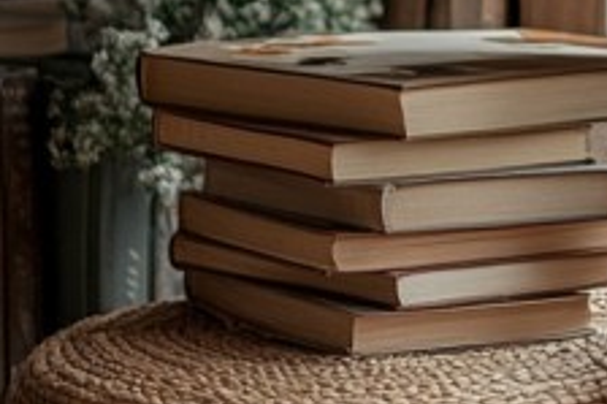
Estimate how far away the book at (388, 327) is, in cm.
283.1
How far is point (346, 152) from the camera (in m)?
2.816
